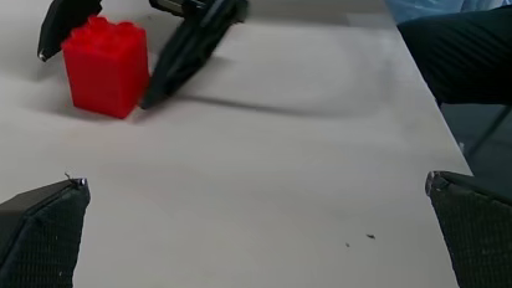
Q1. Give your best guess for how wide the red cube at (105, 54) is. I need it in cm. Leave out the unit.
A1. 4.4

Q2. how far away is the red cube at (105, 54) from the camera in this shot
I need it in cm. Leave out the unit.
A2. 23.0

